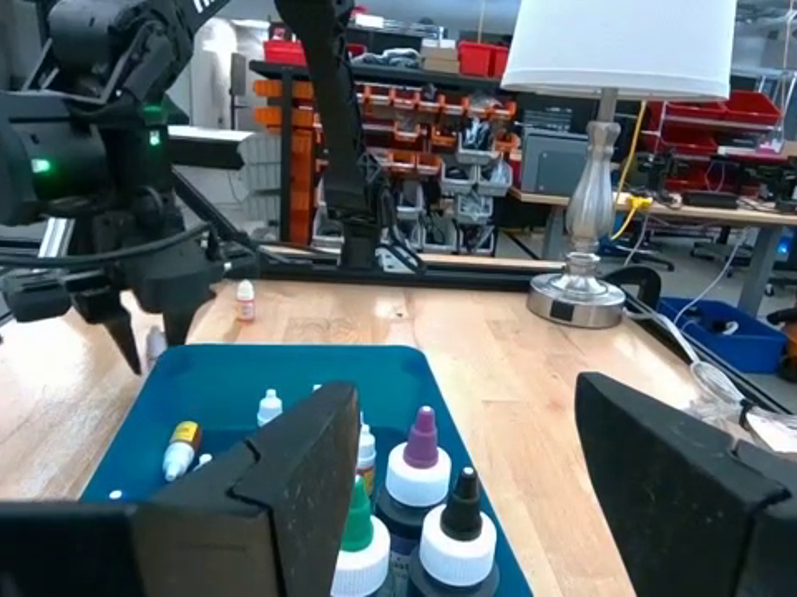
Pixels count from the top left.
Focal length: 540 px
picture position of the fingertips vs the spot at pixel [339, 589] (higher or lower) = higher
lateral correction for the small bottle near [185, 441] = left
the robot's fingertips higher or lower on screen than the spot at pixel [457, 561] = higher
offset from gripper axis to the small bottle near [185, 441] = left: 16 cm; down: 16 cm
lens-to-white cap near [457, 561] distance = 19 cm
